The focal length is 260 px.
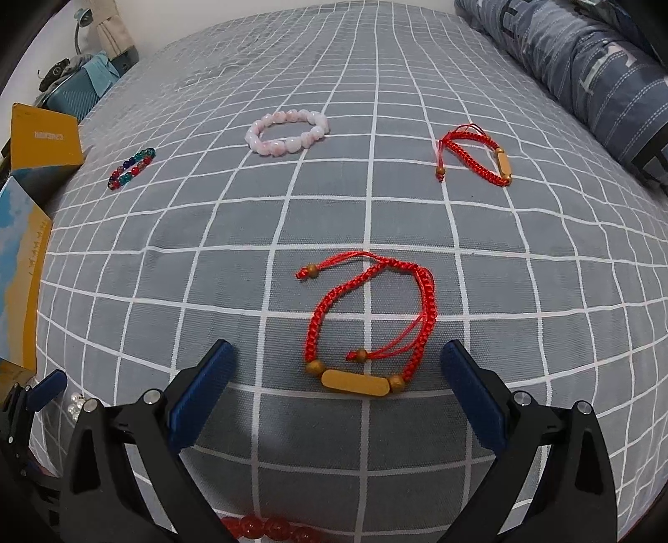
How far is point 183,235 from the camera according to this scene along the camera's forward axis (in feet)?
0.476

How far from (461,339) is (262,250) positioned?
0.368 feet

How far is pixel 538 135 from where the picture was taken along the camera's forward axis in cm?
19.4

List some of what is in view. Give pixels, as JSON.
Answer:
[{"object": "pink bead bracelet", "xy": [288, 134]}]

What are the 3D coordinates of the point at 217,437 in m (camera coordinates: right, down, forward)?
(-0.058, 0.078, 0.093)

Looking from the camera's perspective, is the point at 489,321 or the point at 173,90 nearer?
the point at 489,321

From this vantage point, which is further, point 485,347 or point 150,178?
point 150,178

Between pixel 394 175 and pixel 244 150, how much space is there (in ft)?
0.408

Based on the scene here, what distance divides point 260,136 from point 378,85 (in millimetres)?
171

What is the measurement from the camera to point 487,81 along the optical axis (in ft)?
0.937

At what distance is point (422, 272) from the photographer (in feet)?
0.404

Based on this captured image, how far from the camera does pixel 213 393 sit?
3.28 inches

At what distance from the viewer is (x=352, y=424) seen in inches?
3.81

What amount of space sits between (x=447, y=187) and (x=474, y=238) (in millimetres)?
42

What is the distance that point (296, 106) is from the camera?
225 millimetres

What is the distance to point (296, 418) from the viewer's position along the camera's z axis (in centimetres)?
9.9

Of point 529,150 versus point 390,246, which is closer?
point 390,246

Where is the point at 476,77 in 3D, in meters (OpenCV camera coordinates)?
(0.229, -0.329, 0.295)
